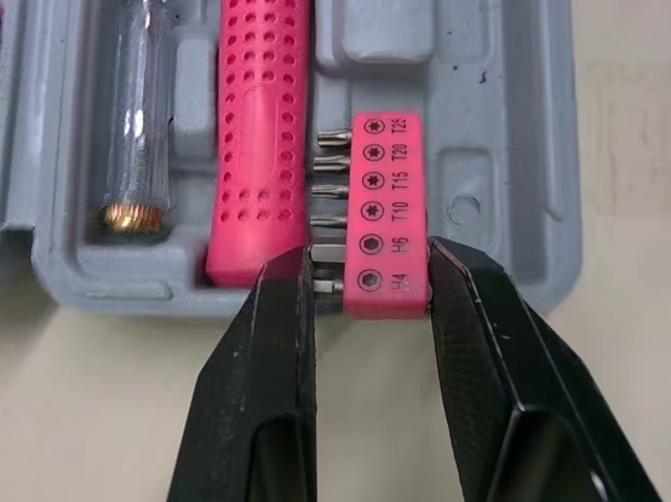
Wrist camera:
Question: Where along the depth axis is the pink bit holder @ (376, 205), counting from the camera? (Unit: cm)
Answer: approximately 10.1 cm

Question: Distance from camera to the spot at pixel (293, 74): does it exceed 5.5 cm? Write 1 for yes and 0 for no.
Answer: 1

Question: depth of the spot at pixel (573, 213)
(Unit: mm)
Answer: approximately 104 mm

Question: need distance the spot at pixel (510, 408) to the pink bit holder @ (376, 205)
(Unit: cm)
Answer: approximately 5.4 cm

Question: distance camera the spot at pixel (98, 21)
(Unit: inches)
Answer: approximately 4.3 in

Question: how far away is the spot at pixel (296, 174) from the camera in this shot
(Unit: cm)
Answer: approximately 11.0 cm

